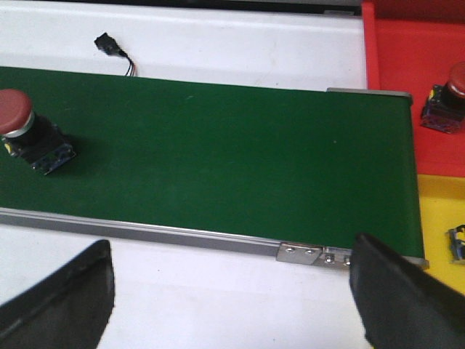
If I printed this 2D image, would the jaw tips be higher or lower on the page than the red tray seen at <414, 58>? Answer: lower
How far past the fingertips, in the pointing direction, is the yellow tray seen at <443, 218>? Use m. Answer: 0.214
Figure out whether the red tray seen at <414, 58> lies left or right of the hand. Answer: right
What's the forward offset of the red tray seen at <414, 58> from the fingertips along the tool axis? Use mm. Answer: 354
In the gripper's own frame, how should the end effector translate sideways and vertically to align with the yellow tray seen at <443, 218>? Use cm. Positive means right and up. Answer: (+20.3, -10.0)
